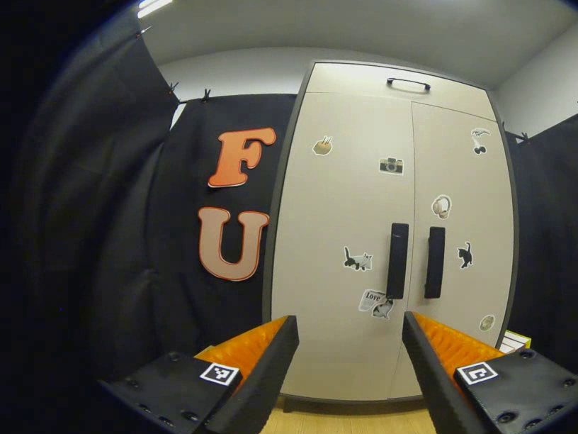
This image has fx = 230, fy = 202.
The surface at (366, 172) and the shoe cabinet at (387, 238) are 147 millimetres apart.
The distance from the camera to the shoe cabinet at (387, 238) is 369 millimetres.
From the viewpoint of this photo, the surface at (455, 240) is 339 millimetres away.
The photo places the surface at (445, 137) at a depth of 382 millimetres.
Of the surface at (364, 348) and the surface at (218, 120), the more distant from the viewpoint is the surface at (218, 120).
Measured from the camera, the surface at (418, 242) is 353 millimetres away.
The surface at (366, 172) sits 402 millimetres from the camera.
